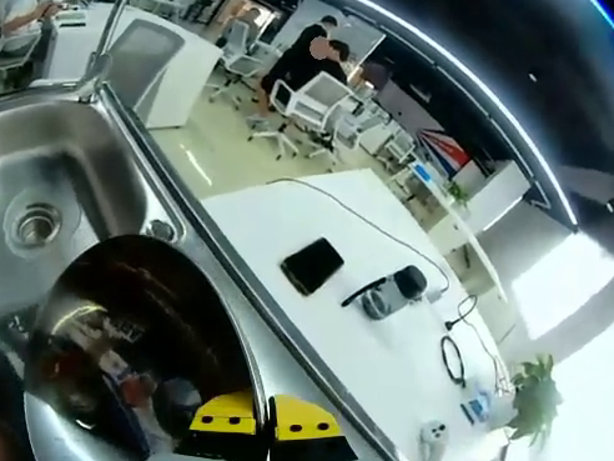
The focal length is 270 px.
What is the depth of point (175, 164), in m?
1.666
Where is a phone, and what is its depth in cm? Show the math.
Position in the image: (307, 267)
Edge pixels: (300, 250), (325, 280)
Size in the image = sqrt((325 - 300)**2 + (280 - 250)**2) = 39 px
True size ~ 7.4 cm
Depth = focal length * true size / size in the image = 270 * 7.4 / 39 = 51.2 cm
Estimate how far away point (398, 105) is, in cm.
394.4
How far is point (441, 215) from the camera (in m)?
2.988
